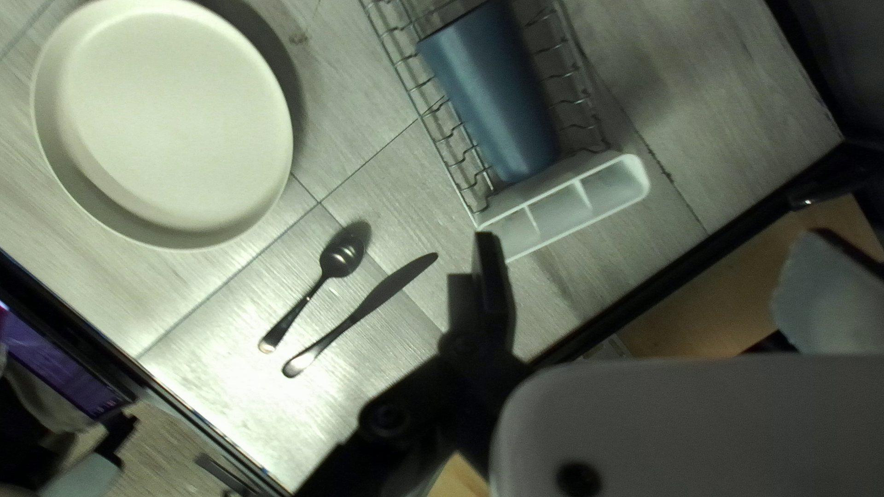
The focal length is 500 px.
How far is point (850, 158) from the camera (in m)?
0.52
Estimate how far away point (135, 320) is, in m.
0.58
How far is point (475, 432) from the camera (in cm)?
11.1
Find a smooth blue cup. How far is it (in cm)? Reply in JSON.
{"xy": [474, 52], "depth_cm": 40.3}
